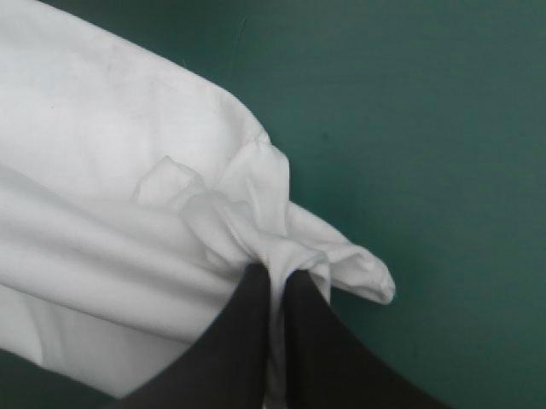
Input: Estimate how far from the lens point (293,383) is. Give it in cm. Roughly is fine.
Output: 8 centimeters
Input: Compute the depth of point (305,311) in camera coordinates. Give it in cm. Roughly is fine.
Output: 9 centimeters
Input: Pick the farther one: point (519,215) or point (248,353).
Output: point (519,215)
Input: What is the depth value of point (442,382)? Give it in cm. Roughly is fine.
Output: 19 centimeters
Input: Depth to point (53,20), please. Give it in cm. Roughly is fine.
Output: 20 centimeters
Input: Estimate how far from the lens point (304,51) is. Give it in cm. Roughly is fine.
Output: 20 centimeters
